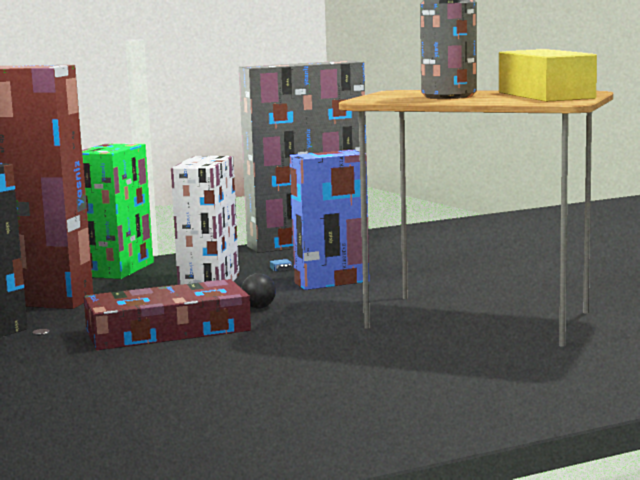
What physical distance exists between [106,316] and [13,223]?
0.553 ft

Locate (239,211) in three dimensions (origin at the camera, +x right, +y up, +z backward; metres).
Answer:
(-0.416, 0.147, -5.926)

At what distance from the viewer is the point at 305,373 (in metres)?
1.161

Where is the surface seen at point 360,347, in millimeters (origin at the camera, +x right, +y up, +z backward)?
(44, -116, -1239)

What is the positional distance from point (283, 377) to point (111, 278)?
503 millimetres

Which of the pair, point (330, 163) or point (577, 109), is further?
point (330, 163)

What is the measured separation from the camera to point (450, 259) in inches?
63.87

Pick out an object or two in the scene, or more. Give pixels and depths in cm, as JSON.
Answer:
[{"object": "block", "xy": [548, 75], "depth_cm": 118.8}]

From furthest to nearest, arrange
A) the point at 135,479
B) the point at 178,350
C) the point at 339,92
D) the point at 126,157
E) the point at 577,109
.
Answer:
1. the point at 339,92
2. the point at 126,157
3. the point at 178,350
4. the point at 577,109
5. the point at 135,479

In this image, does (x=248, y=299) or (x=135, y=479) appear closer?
(x=135, y=479)

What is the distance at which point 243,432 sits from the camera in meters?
1.011

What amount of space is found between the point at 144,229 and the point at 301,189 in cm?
29.3

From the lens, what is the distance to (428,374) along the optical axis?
1145mm

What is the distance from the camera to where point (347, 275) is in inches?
59.09

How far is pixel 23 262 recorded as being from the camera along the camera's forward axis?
4.708 feet

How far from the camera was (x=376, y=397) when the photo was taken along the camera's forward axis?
108.6 cm

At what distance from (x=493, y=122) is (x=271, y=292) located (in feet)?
13.890

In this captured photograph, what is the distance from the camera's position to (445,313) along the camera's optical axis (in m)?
1.356
